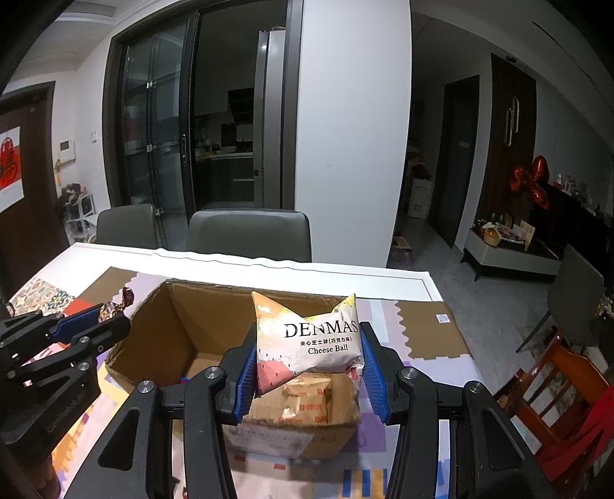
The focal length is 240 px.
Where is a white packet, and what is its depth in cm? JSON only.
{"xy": [311, 344], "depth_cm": 9.4}
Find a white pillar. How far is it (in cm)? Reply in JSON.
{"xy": [353, 134], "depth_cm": 109.8}
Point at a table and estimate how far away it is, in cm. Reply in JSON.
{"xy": [237, 265], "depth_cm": 59.8}
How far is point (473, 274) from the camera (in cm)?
199.5
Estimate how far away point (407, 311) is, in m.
0.465
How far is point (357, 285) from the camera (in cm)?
54.4
